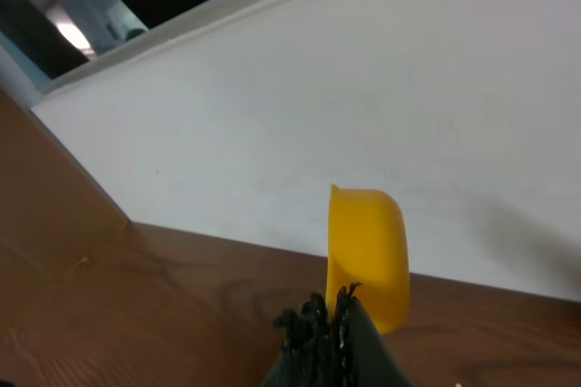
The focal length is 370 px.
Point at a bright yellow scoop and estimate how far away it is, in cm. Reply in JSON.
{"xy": [367, 238], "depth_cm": 11.8}
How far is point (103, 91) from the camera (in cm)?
58.4
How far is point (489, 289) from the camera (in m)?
0.420
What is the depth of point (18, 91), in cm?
78.9
